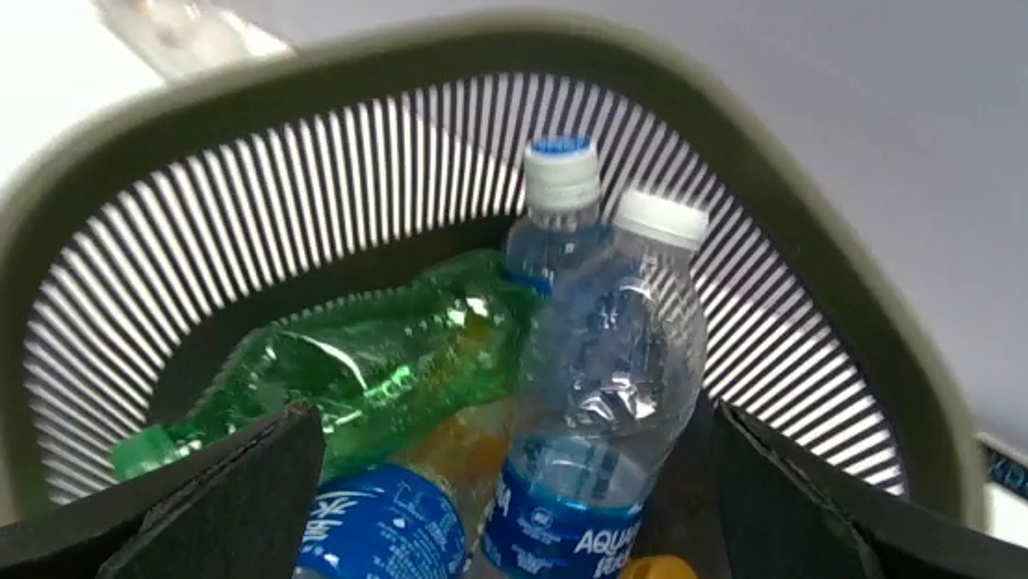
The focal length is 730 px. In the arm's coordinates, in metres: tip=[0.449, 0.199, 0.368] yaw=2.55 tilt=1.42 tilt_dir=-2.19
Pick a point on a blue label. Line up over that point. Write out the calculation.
Blue label: at (568, 550)
Spot straight below the gripper: (461, 570)
Error right in the picture ≈ 0.036 m
Error up in the picture ≈ 0.005 m
Picture right, in the arm's axes = (cos(yaw), sin(yaw)) = (cos(2.55), sin(2.55)) = (-0.830, 0.558)
Picture up, in the arm's axes = (-sin(yaw), cos(yaw)) = (-0.558, -0.830)
Move = error right * picture right + error up * picture up = 0.036 * (-0.830, 0.558) + 0.005 * (-0.558, -0.830) = (-0.033, 0.016) m
Target = tip + move = (0.449, 0.199) + (-0.033, 0.016) = (0.416, 0.215) m
Length of the move = sqrt((-0.033)^2 + 0.016^2) = 0.037 m
Lined up before moving (within 0.02 m)? 0.037 >= 0.02, so no
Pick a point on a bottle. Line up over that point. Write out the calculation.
Bottle: at (622, 327)
Spot straight below the gripper: (461, 570)
Error right in the picture ≈ 0.046 m
Error up in the picture ≈ 0.070 m
Picture right, in the arm's axes = (cos(yaw), sin(yaw)) = (cos(2.55), sin(2.55)) = (-0.830, 0.558)
Picture up, in the arm's axes = (-sin(yaw), cos(yaw)) = (-0.558, -0.830)
Move = error right * picture right + error up * picture up = 0.046 * (-0.830, 0.558) + 0.070 * (-0.558, -0.830) = (-0.077, -0.032) m
Target = tip + move = (0.449, 0.199) + (-0.077, -0.032) = (0.372, 0.167) m
Length of the move = sqrt((-0.077)^2 + (-0.032)^2) = 0.083 m
Lined up before moving (within 0.02 m)? 0.083 >= 0.02, so no
